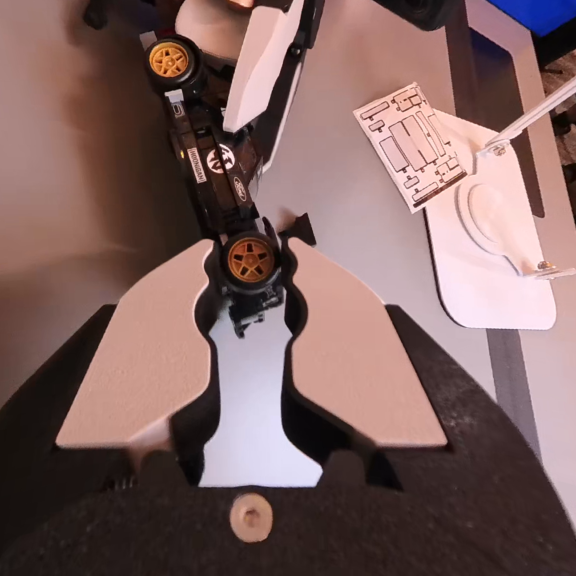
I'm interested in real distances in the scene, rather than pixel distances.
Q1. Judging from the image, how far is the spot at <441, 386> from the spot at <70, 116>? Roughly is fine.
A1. 24cm

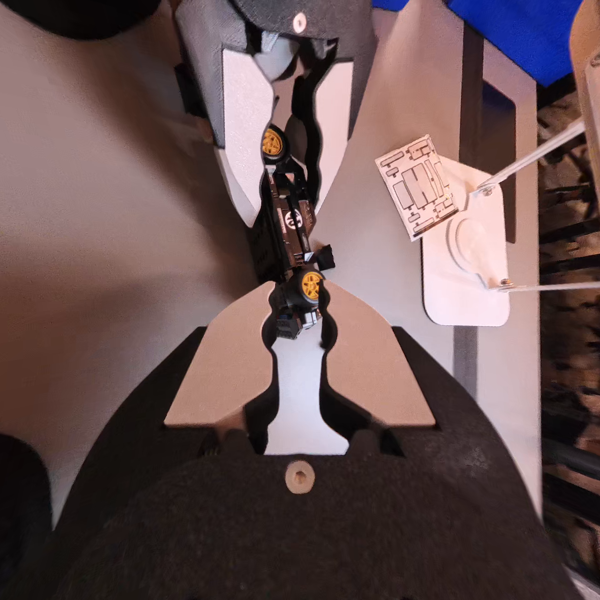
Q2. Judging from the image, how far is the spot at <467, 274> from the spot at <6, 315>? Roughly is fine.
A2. 46cm

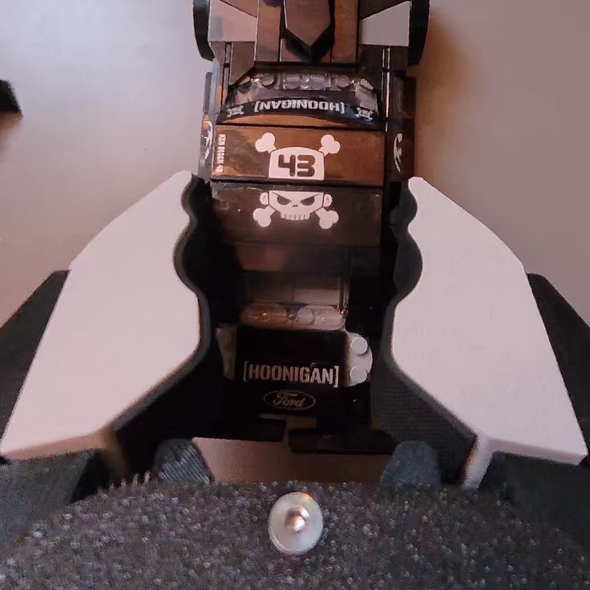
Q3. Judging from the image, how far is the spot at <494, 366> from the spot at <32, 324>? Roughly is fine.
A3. 8cm

